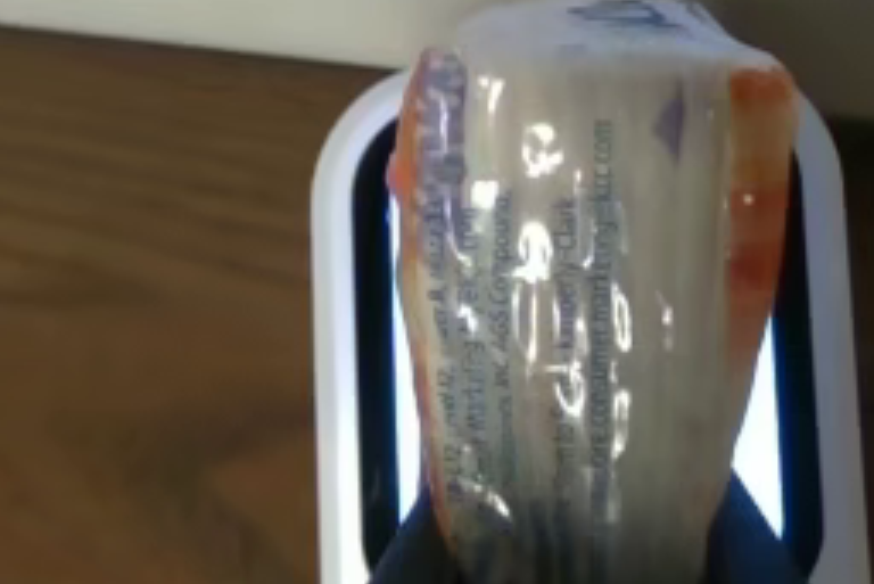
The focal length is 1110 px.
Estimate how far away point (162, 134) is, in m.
0.287
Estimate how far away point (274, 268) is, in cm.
27.1
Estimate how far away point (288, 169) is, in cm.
28.2
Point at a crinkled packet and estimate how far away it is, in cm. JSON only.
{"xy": [592, 148], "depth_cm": 7.2}
